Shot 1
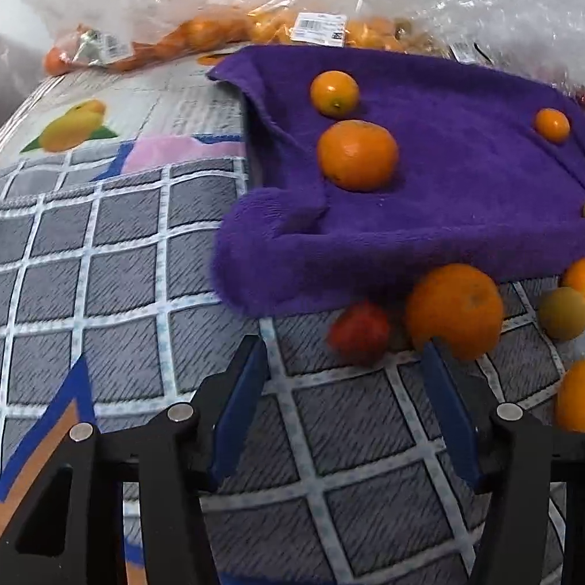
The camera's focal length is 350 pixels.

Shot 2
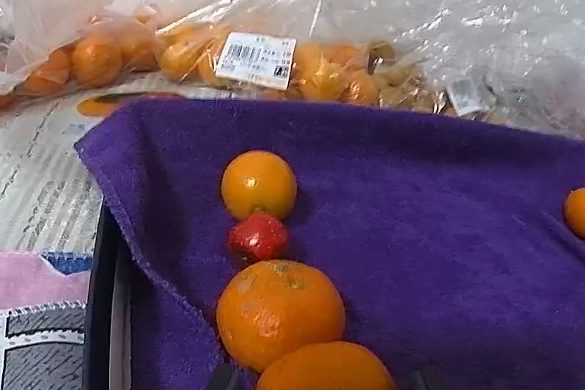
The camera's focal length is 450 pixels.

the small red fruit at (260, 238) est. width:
2 centimeters
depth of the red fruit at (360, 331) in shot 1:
12 centimeters
